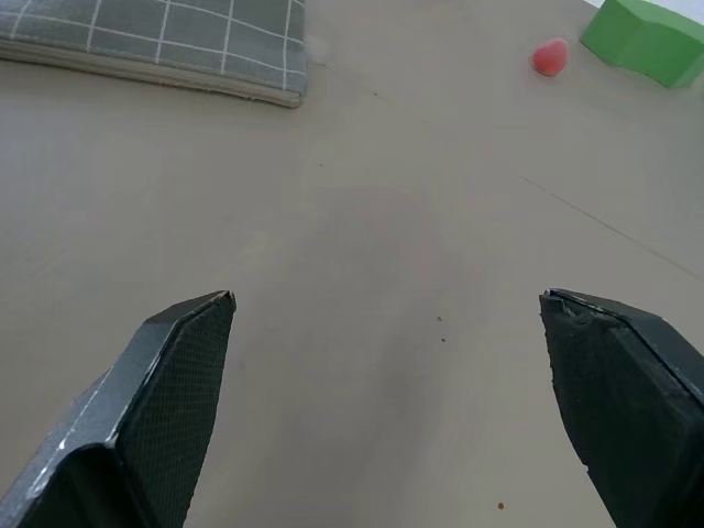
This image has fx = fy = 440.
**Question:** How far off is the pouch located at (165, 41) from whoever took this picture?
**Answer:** Looks like 26.1 centimeters.

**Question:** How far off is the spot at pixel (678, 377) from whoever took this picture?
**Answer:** Looks like 6.1 centimeters.

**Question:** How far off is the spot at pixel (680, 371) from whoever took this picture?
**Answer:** Looks like 6.2 centimeters.

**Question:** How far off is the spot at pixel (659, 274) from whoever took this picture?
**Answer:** Looks like 30.9 centimeters.

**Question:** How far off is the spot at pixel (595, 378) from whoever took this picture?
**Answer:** Looks like 7.6 centimeters.

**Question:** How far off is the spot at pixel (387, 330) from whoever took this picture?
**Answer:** Looks like 21.0 centimeters.

